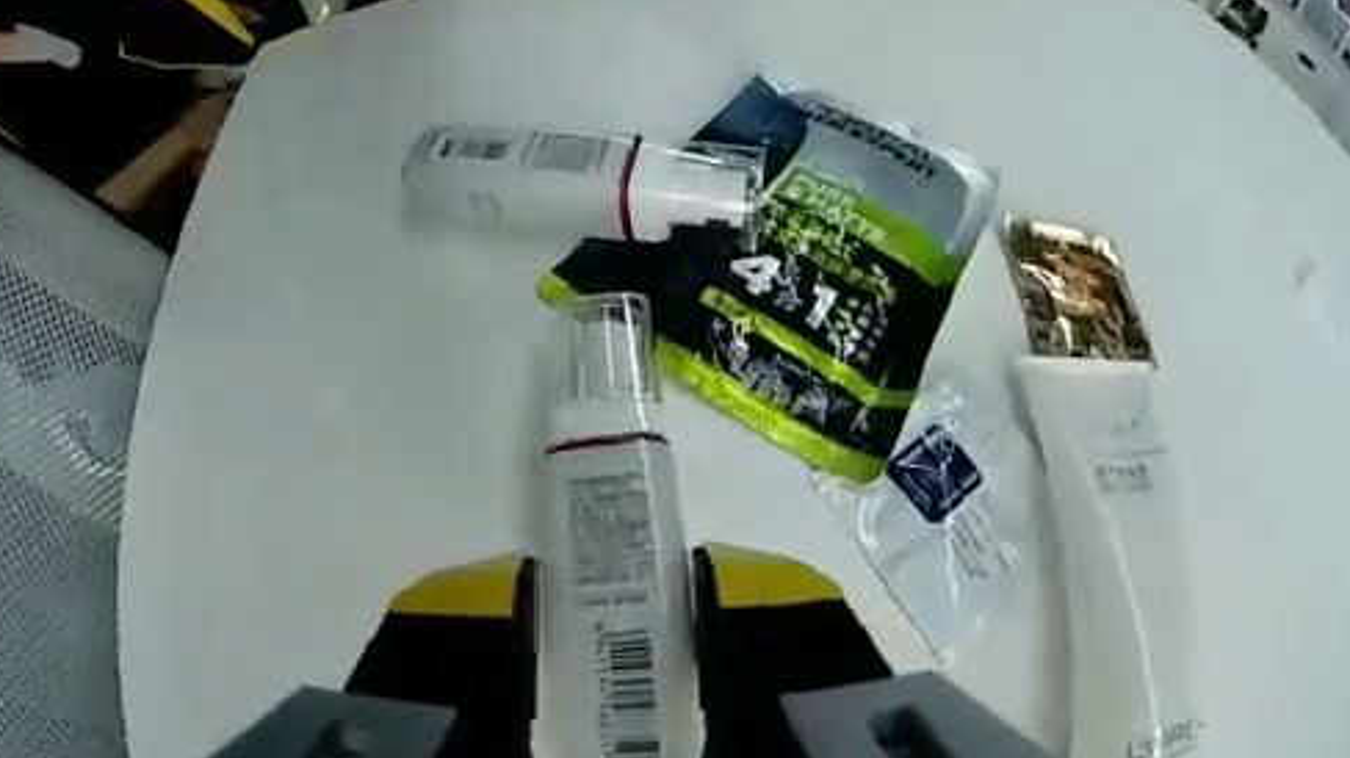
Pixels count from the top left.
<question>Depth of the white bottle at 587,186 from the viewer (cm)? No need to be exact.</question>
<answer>17 cm or so.</answer>
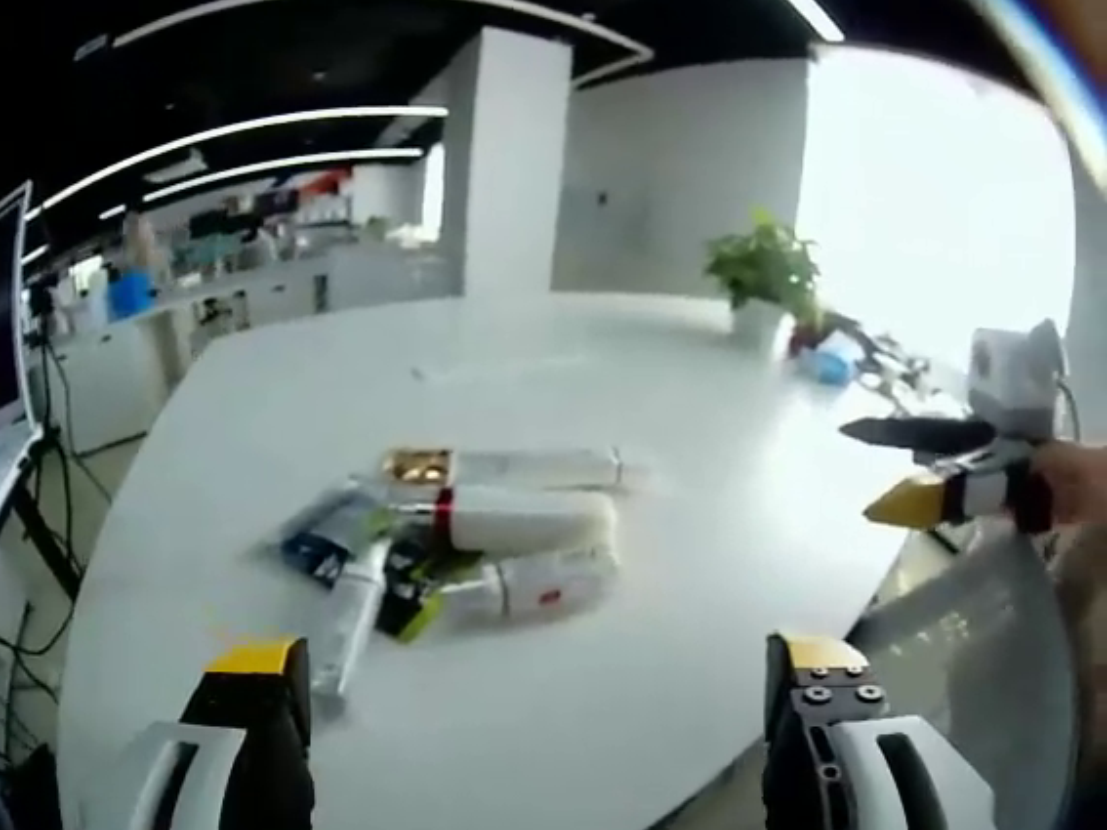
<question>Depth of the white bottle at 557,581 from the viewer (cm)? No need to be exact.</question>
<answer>26 cm or so.</answer>
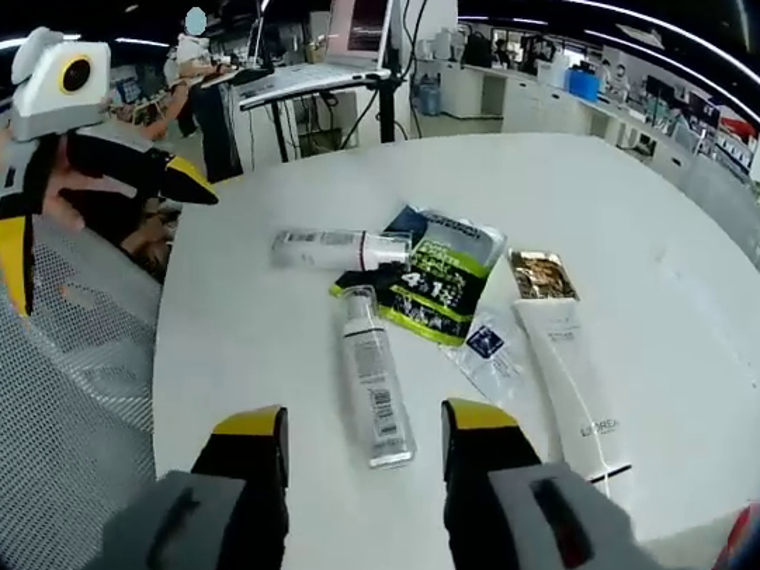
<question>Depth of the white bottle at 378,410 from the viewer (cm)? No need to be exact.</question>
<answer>14 cm or so.</answer>
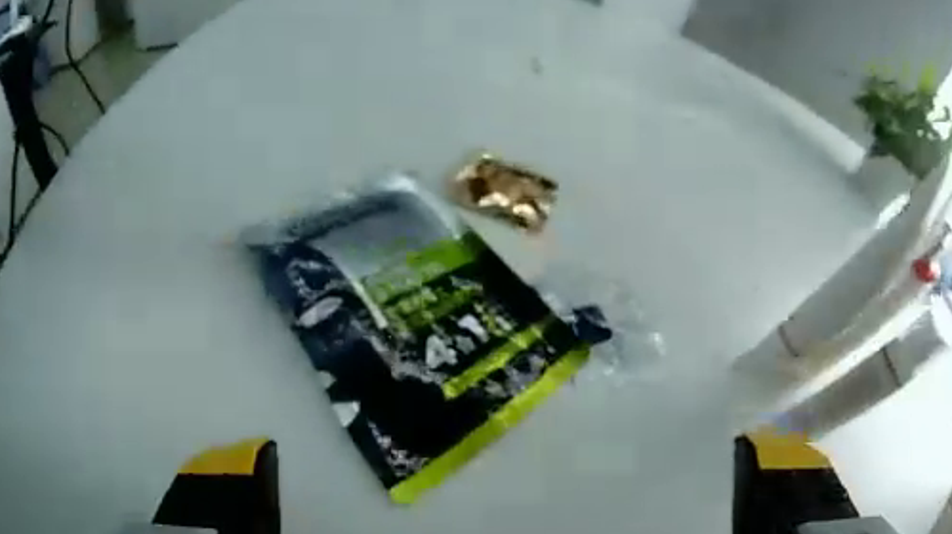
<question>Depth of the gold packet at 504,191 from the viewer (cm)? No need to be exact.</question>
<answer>26 cm or so.</answer>
